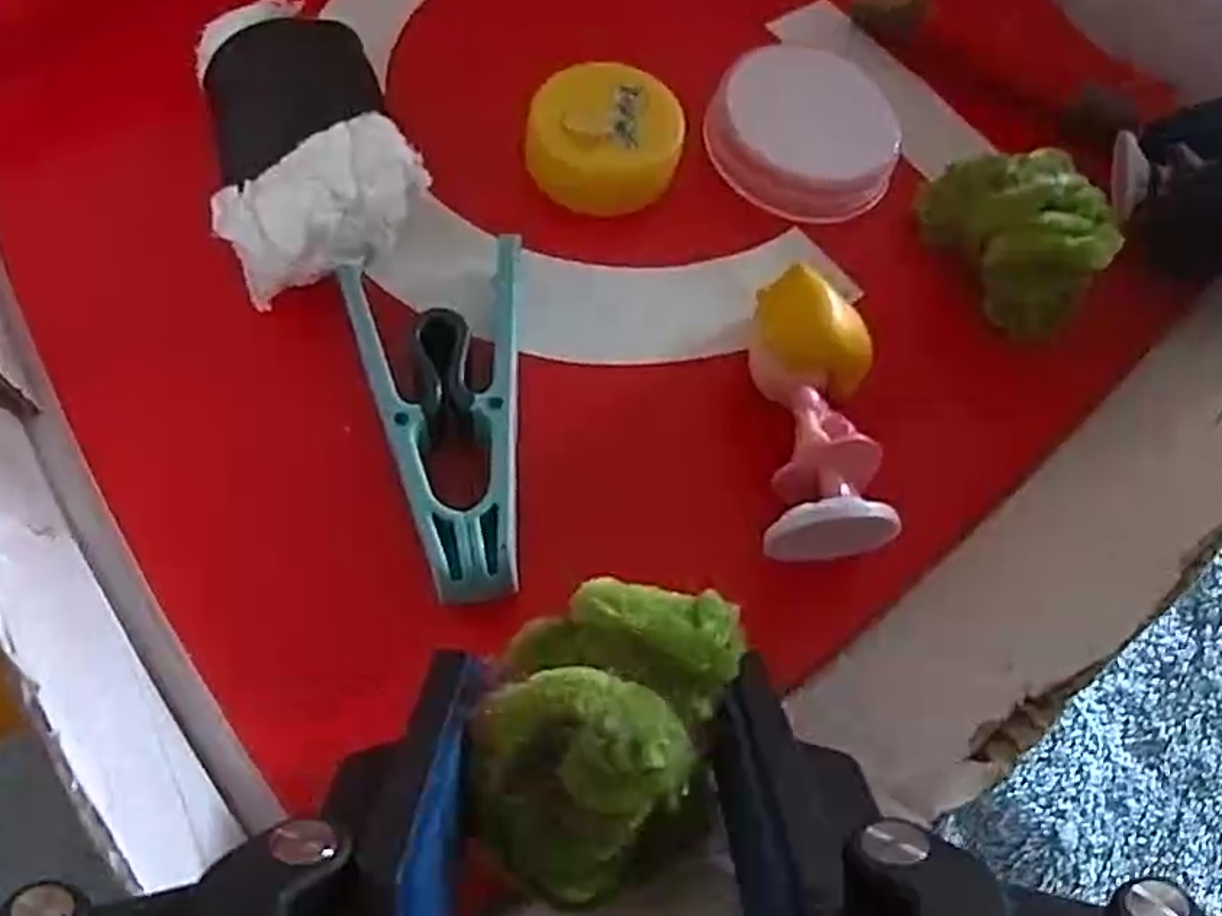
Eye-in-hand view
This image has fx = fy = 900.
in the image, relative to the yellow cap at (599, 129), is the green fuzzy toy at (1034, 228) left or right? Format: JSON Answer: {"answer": "right"}
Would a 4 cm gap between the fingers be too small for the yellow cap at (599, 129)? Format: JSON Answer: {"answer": false}
